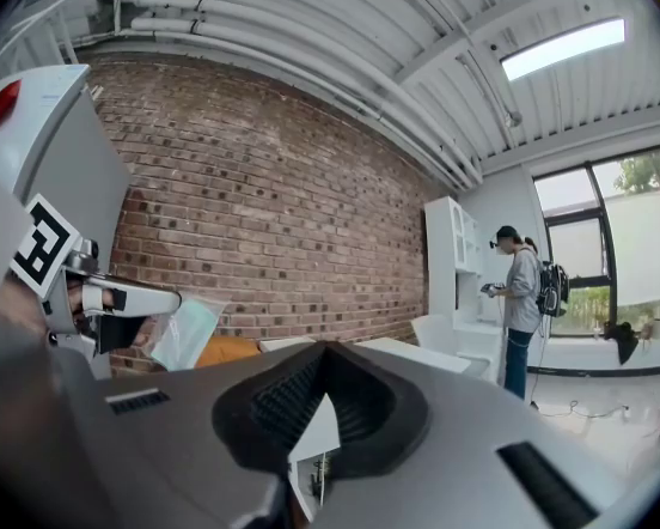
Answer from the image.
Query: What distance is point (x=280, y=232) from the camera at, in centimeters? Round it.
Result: about 90 cm
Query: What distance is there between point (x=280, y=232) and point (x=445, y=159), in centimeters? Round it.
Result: about 199 cm
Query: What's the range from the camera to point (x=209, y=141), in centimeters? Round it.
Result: about 71 cm
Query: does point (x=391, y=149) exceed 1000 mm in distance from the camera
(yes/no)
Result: yes
